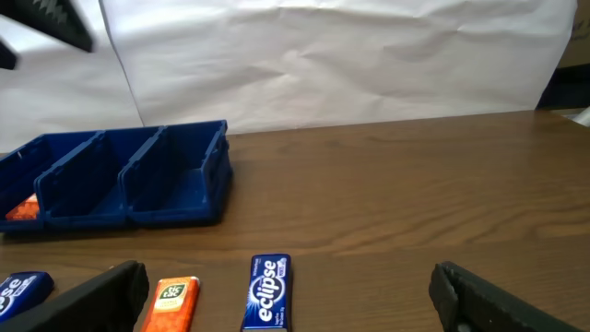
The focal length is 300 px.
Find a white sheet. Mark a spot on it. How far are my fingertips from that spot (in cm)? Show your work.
Where the fingertips would meet: pixel (294, 261), depth ~ 9.9 cm
White sheet: pixel (322, 55), depth ~ 54.1 cm
Forward = object depth - fingertip depth = 54.1 - 9.9 = 44.2 cm
Right of the fingertips ~ 5.2 cm
Down from the fingertips ~ -23.4 cm
Total distance = sqrt(forward**2 + right**2 + down**2) = sqrt(44.2**2 + 5.2**2 + (-23.4)**2) = 50.3 cm
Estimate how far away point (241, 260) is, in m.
0.326
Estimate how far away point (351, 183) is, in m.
0.440
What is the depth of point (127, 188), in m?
0.345
